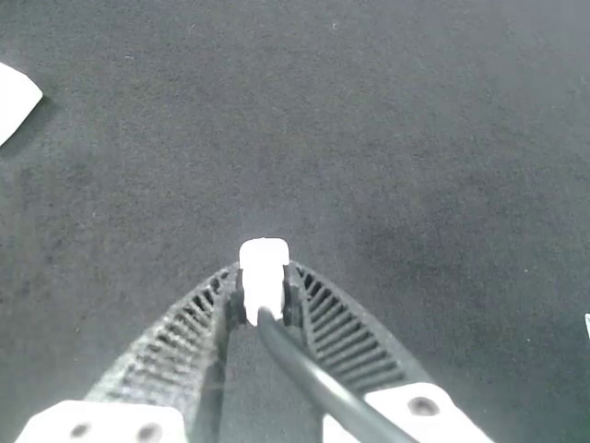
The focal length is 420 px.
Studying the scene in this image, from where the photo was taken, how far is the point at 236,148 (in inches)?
10.31

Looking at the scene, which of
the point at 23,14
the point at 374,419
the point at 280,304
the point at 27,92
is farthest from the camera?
the point at 23,14

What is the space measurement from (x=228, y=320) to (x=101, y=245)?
15.8 cm

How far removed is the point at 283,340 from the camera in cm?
9.6

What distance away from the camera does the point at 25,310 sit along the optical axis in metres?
0.224

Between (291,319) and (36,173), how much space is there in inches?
8.30

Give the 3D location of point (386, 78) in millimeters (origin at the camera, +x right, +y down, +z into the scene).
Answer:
(65, -92, 282)

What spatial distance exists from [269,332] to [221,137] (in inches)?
7.24

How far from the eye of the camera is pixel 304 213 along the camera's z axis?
0.248 m

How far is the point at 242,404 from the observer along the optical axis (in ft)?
0.697

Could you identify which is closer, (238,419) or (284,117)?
(238,419)

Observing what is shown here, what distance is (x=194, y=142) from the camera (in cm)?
26.2

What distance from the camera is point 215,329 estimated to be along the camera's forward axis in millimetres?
99

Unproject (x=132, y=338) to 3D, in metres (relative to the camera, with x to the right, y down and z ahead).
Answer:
(-0.083, 0.064, 0.221)

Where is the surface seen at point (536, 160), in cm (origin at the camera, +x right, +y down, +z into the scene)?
(15.5, -3.5, 26.5)

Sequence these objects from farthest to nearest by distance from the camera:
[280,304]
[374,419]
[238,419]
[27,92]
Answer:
[27,92]
[238,419]
[280,304]
[374,419]

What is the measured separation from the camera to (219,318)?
0.103 metres

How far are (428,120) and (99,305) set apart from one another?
0.743 feet

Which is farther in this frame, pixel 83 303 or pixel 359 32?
pixel 359 32

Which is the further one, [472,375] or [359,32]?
[359,32]

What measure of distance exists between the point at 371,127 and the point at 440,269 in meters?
0.098

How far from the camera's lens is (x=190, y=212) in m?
0.246

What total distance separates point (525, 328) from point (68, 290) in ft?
0.820
